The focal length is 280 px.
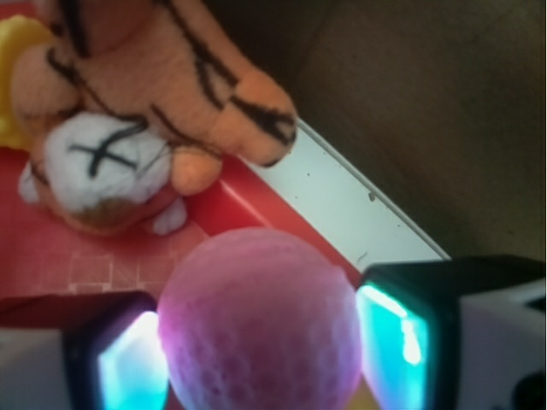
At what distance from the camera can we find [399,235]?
0.11 metres

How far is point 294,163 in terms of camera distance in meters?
0.10

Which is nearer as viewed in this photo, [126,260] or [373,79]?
[126,260]

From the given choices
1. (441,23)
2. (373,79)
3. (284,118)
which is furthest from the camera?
(373,79)

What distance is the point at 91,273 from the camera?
71mm

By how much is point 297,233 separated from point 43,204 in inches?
2.49

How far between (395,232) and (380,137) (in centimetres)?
3.9

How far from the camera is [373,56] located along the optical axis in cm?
9.7

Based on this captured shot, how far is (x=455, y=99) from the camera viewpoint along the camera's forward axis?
88 mm

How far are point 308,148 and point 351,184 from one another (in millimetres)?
22

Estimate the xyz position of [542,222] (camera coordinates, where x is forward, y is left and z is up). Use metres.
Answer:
(0.090, -0.101, -0.005)

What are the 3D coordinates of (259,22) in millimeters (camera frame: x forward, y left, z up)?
(117, 0, 80)

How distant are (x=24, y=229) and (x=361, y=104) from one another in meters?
0.12

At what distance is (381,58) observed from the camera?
0.315 feet

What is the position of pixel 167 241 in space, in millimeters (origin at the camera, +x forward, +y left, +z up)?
(79, 26, -9)

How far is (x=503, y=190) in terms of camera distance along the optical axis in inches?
3.69

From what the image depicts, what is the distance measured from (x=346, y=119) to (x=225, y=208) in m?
0.07

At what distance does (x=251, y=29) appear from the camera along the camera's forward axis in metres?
0.12

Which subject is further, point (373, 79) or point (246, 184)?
point (373, 79)

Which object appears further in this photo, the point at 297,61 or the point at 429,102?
the point at 297,61

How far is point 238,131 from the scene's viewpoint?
0.06 metres

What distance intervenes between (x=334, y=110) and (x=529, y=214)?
8.4cm

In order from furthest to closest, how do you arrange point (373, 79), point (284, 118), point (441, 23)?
point (373, 79)
point (441, 23)
point (284, 118)
